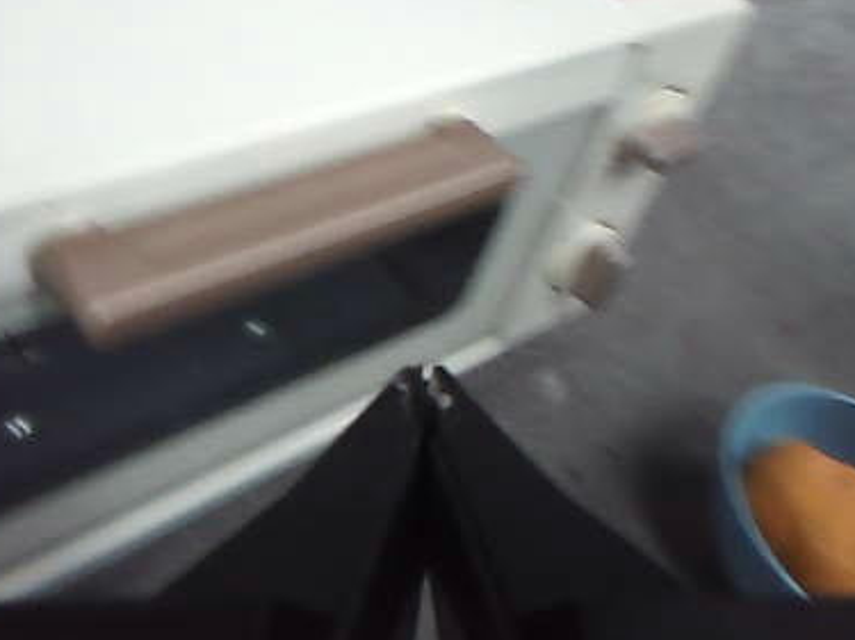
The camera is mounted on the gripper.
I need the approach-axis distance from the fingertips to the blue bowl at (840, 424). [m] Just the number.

0.303

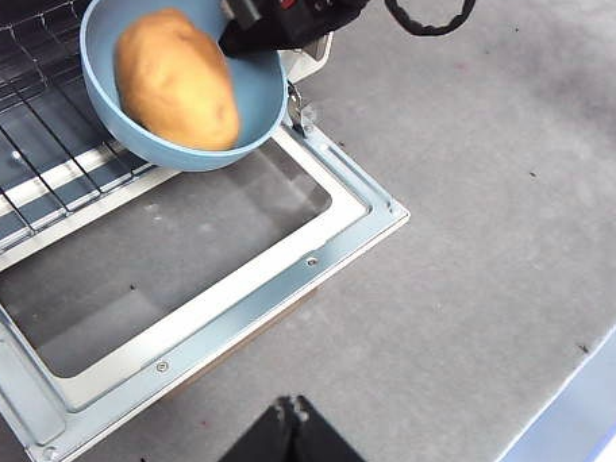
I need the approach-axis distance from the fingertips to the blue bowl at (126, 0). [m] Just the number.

0.301

